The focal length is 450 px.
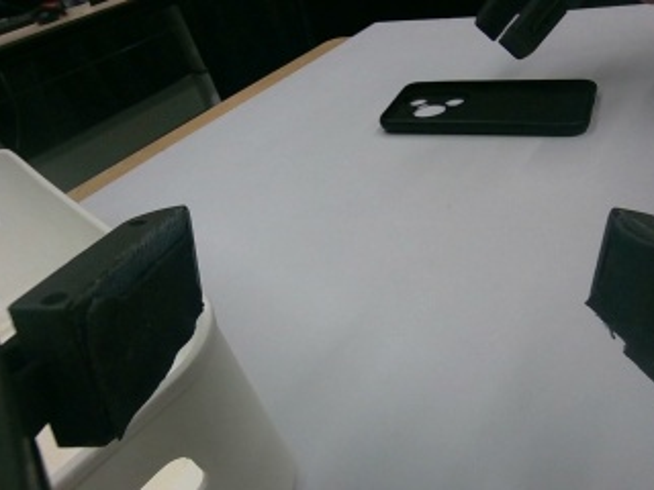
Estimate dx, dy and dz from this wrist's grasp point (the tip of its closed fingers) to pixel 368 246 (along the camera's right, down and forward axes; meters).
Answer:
(0.007, -0.001, 0.164)

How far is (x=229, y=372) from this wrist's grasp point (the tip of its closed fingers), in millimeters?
65

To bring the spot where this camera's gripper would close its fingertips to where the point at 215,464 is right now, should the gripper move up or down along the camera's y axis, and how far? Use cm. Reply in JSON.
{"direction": "down", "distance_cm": 6.2}

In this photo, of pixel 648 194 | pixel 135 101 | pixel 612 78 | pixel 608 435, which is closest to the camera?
pixel 608 435

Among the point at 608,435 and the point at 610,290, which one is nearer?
the point at 610,290

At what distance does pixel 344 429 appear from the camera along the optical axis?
186mm

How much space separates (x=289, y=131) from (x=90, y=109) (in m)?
1.65

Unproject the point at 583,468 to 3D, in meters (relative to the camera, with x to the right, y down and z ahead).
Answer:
(0.090, 0.078, 0.146)

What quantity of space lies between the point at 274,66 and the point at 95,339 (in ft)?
8.86

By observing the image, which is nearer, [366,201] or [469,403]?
[469,403]

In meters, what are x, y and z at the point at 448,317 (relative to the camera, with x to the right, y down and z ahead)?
(0.060, 0.036, 0.214)

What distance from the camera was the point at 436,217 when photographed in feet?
0.91

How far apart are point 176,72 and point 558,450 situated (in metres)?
2.02

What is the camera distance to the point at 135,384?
7.4 centimetres

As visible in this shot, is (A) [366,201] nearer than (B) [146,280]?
No

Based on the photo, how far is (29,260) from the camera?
1.032 feet

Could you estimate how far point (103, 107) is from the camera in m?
1.80

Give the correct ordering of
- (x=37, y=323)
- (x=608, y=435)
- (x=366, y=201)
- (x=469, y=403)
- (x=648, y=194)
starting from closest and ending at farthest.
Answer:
(x=37, y=323) < (x=608, y=435) < (x=469, y=403) < (x=648, y=194) < (x=366, y=201)

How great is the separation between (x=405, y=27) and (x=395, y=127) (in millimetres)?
341

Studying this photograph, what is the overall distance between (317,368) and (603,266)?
15.3cm

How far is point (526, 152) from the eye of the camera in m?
0.31

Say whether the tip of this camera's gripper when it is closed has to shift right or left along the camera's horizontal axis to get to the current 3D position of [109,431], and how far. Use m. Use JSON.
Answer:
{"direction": "left", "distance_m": 0.052}

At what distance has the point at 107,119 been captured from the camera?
5.676 feet

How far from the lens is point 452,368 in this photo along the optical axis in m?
0.19

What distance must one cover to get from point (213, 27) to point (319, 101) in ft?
6.69

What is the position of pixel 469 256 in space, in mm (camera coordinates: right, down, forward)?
(80, 6, 243)

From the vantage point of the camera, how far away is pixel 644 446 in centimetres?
14.5
